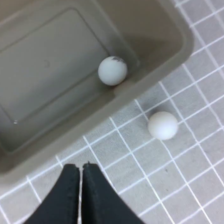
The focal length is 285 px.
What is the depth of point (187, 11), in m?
0.464
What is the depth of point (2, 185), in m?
0.295
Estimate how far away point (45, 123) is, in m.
0.399
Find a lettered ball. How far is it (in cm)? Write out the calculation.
Location: (112, 70)
Edges: (97, 71), (127, 71)
Size in pixels = 127 − 97 = 30 px
True size ≈ 4.3 cm
Depth = focal length × true size / size in pixels = 285 × 4.3 / 30 = 40.9 cm
